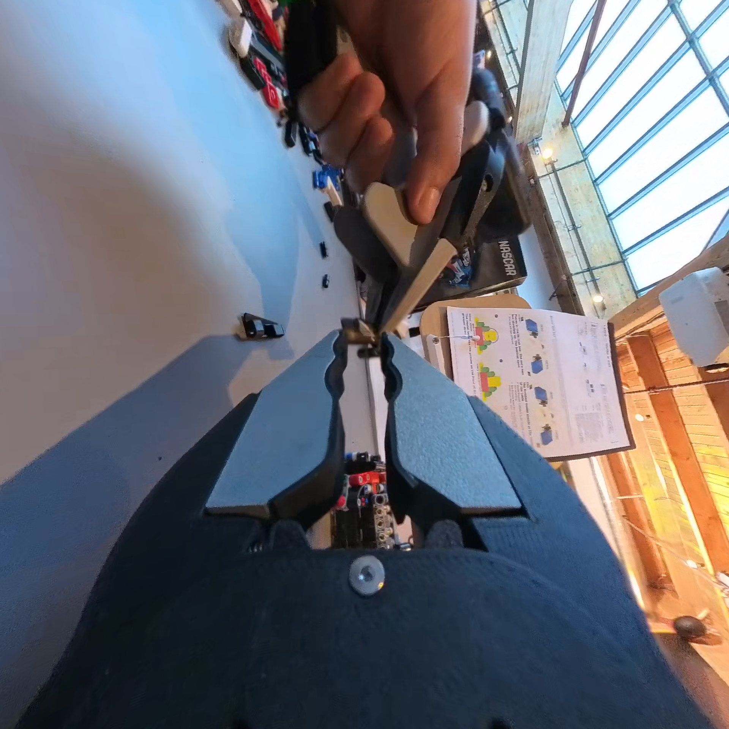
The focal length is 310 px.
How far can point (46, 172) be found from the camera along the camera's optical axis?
0.102 metres

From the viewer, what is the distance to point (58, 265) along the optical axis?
3.93 inches

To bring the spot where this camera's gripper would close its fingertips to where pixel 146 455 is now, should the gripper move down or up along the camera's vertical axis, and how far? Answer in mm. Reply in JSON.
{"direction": "down", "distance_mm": 48}

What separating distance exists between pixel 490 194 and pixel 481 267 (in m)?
0.479

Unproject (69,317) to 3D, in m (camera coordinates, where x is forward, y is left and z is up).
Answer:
(0.100, 0.096, 0.015)

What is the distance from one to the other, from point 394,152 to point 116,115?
131mm

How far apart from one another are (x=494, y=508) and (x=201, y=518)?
6.0cm

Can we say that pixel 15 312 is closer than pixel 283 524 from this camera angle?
No

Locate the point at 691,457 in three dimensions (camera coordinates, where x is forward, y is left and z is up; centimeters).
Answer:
(428.8, -458.6, -130.7)

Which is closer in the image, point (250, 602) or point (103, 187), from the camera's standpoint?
point (250, 602)

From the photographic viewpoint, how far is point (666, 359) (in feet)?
14.337

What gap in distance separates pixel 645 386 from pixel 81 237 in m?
6.166

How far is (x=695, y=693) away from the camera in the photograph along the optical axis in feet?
13.021

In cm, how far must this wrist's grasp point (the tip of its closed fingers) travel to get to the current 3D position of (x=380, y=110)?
12.9

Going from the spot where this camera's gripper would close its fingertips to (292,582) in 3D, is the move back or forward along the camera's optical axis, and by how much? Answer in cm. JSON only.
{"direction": "back", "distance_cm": 10.4}

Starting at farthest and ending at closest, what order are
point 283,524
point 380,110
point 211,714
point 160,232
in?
point 380,110 > point 160,232 > point 283,524 > point 211,714

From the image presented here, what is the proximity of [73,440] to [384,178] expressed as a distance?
0.609 feet

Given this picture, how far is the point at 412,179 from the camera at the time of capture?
0.163 meters

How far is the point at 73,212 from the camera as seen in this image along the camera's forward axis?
0.107 m

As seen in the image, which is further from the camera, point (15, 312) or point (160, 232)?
point (160, 232)

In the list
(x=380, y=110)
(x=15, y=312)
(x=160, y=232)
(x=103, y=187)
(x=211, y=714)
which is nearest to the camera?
(x=211, y=714)

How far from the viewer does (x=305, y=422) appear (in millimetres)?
85

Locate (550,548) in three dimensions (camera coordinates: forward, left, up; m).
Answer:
(0.057, -0.035, -0.034)

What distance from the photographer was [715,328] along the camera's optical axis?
236.1 centimetres

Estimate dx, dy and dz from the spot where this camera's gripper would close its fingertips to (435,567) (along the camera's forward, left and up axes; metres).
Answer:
(-0.102, -0.012, -0.048)

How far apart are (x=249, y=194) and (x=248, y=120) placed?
7.1 centimetres

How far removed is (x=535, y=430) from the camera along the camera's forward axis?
1.846 feet
